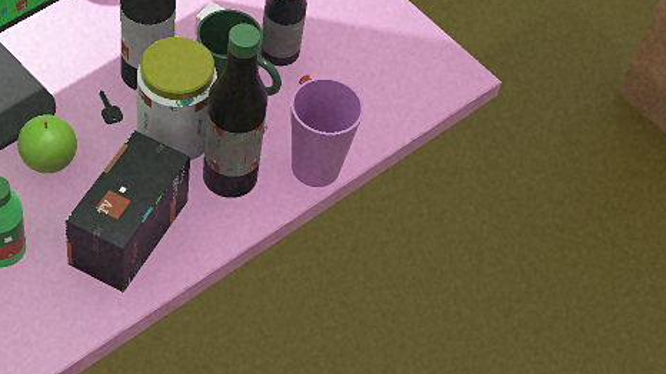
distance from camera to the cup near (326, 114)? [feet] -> 4.9 feet
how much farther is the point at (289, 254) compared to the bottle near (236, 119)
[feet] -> 3.9 feet
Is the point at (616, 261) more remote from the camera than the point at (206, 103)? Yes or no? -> Yes
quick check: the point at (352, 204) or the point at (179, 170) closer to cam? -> The point at (179, 170)
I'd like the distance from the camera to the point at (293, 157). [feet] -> 4.9 feet
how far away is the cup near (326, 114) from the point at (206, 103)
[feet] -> 0.5 feet
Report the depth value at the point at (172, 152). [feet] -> 4.6 feet
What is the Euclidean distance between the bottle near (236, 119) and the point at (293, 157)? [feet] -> 0.4 feet
